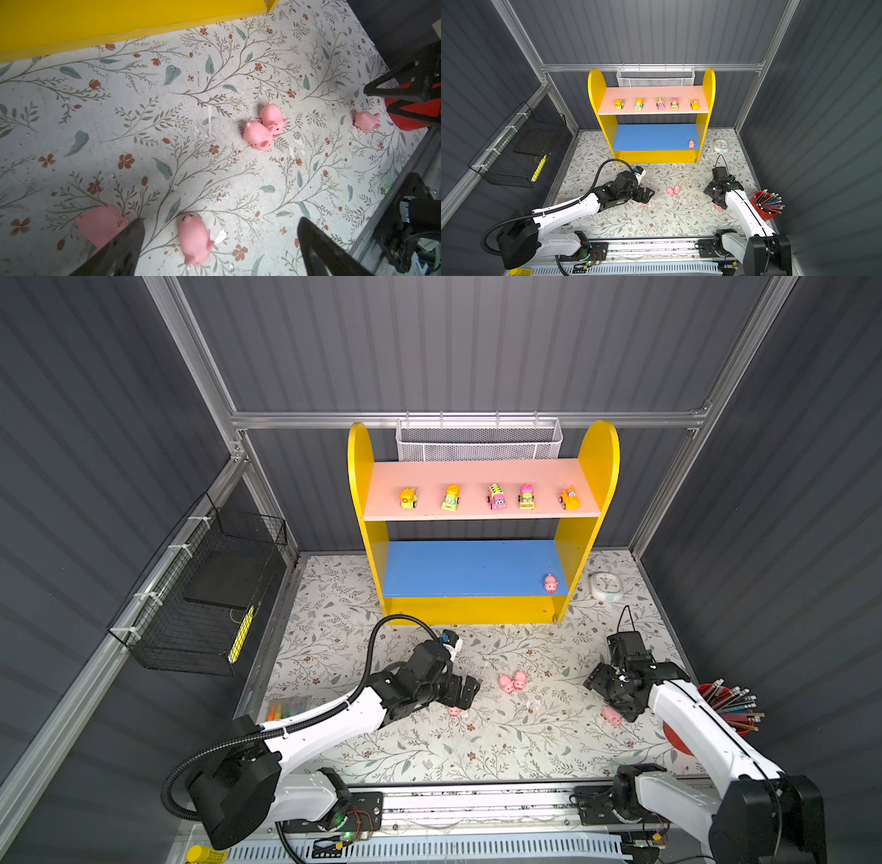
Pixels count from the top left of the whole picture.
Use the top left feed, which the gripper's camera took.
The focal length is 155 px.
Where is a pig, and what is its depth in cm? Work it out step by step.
Position in the image: (194, 239)
Edge pixels: (179, 244), (209, 236)
Size in pixels = √((209 - 179)² + (244 - 236)²) = 31 px
True size ≈ 3.0 cm
Depth = focal length · true size / size in pixels = 155 · 3.0 / 31 = 15.0 cm
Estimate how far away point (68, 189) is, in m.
0.153
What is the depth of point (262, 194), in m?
0.218
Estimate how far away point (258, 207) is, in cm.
21.1
